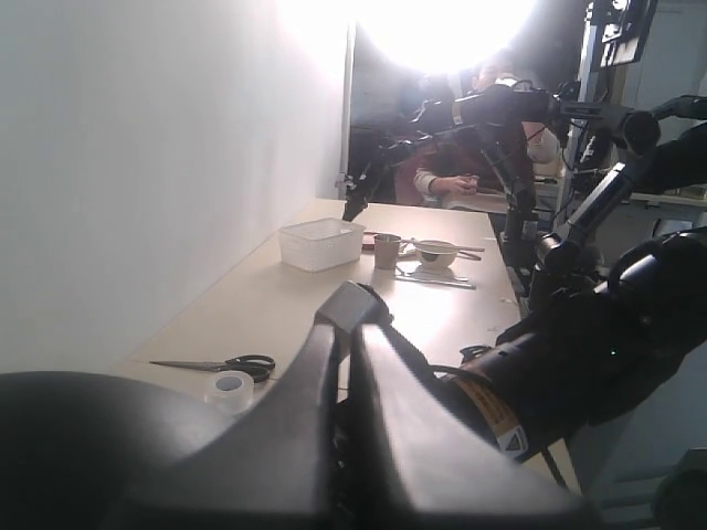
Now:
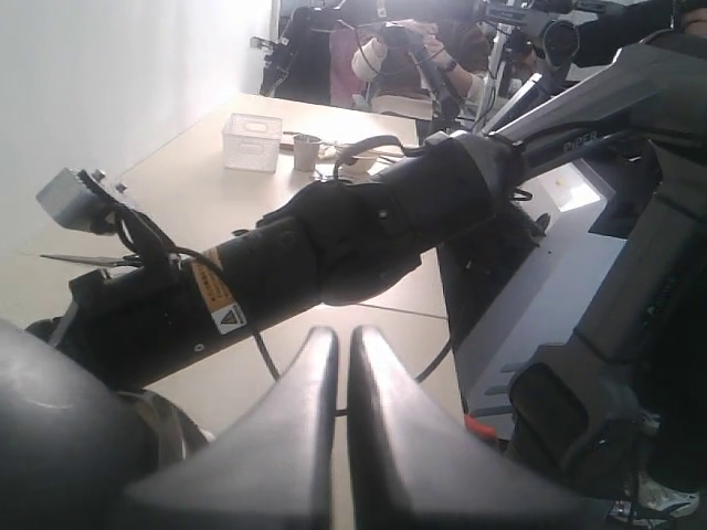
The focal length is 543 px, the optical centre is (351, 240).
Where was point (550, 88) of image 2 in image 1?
[636, 177]
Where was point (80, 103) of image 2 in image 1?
[185, 217]
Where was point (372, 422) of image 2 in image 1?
on the gripper
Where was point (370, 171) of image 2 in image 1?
[451, 267]
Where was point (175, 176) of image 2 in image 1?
[264, 280]
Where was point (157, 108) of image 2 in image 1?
[247, 218]
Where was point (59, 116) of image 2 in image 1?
[168, 230]
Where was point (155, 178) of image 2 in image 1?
[246, 283]
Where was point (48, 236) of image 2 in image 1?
[154, 344]
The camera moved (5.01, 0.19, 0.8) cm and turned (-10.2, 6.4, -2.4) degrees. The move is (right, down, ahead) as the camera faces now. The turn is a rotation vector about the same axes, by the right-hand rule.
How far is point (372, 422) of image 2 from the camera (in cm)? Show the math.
In image 1: it moves with the camera, so can't triangulate
Depth by eye ≈ 8.1 cm
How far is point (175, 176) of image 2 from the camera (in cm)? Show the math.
In image 1: (264, 280)
Lens distortion: small
Corrected for the turn = (264, 280) rotated by (10.2, -6.4, 2.4) degrees = (200, 178)
Parallax in x = 200 − 175 = 25 px
Pixels from centre = 200 − 351 = -151 px
Depth = (focal length × move right − pixels from centre × move ahead) / parallax = (543 × 5.01 − (-151) × 0.8) / 25 = (2720.43 − (-120.8)) / 25 = 2841.23 / 25 = 113.6 cm
